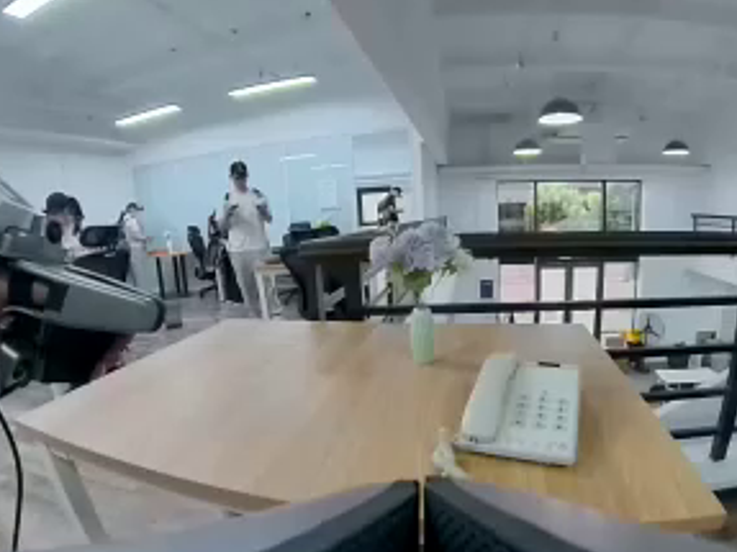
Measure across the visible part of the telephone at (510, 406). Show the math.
Physical size ≈ 15.7 cm
Opposite edges: (470, 399), (576, 418)
Apparent size = √((576 − 470)² + (418 − 399)²) = 108 px
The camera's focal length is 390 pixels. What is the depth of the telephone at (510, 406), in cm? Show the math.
Distance from the camera = focal length × physical size ÷ apparent size = 390 × 15.7 ÷ 108 = 56.7 cm
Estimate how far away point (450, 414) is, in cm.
63.4
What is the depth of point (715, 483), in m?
1.182
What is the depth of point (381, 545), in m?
0.087
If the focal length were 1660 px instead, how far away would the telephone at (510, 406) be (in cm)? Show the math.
Distance from the camera = focal length × physical size ÷ apparent size = 1660 × 15.7 ÷ 108 = 241.3 cm
